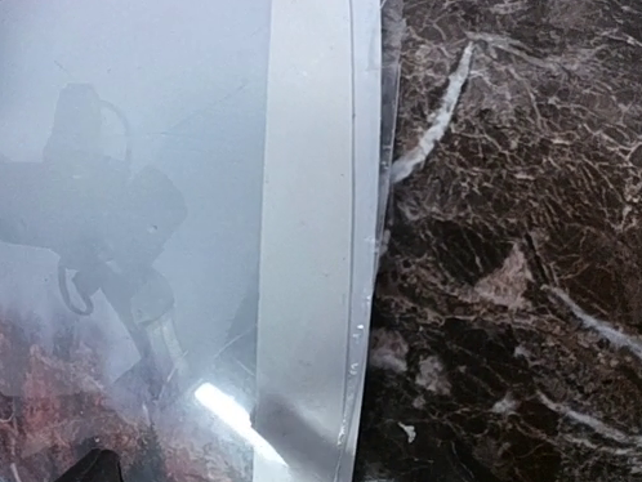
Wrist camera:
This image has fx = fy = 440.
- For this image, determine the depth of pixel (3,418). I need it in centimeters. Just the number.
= 17.4
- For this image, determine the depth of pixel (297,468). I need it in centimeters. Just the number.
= 11.0
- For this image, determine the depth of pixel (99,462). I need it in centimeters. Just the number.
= 7.8
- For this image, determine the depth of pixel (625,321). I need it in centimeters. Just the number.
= 8.6
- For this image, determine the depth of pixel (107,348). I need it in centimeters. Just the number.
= 14.0
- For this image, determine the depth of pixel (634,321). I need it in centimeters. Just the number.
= 8.5
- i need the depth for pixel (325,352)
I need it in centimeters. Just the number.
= 11.0
